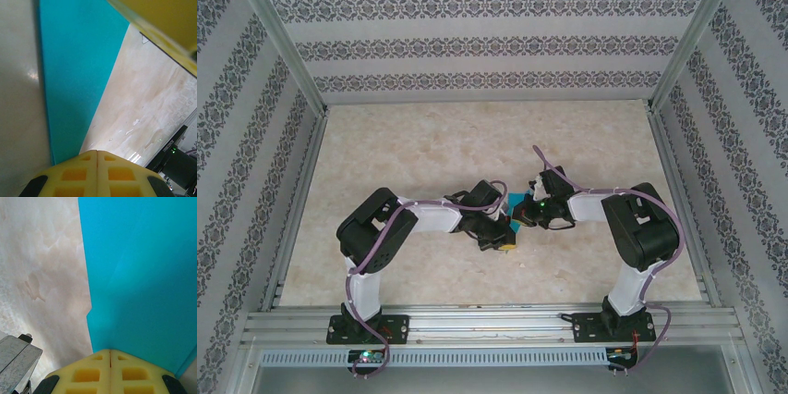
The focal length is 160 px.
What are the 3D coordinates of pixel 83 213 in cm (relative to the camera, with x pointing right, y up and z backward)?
(-0.7, 3.9, -7.8)

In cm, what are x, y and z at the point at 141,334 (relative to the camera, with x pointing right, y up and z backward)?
(1.9, -1.7, -7.1)

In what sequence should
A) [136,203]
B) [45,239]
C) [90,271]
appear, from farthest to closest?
[45,239]
[90,271]
[136,203]

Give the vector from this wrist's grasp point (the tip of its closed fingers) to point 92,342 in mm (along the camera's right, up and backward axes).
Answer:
(-11, 6, -11)

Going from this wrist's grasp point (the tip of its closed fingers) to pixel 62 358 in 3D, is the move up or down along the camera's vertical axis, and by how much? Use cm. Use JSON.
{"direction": "down", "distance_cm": 2.5}

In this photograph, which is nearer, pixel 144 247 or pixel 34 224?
pixel 144 247

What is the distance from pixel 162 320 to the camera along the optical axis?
2.42 inches

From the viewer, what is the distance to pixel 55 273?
0.119 m

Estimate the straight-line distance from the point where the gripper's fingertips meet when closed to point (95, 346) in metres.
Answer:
0.013

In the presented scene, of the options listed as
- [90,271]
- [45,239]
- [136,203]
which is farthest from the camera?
[45,239]

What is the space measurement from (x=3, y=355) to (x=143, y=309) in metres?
0.072

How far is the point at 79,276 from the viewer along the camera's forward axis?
0.096m

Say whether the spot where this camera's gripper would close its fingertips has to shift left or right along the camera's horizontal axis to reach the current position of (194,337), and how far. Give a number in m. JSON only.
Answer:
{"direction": "right", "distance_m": 0.027}

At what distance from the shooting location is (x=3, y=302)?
1.025ft

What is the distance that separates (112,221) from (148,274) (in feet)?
0.084

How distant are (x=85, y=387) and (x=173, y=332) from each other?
0.038m

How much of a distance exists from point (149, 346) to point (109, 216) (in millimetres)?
58

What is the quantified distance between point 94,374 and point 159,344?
3.1 cm

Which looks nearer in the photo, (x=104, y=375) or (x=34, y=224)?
(x=104, y=375)

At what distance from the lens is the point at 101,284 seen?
8.1 cm

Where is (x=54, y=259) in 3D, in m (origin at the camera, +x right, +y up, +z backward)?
(-0.031, 0.025, -0.114)

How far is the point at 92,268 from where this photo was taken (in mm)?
84

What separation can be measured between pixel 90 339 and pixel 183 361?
6.2cm

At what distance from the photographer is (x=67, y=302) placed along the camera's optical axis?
0.385 feet

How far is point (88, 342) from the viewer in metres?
0.111

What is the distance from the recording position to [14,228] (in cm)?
15.6

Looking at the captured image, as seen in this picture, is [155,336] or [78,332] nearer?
[155,336]
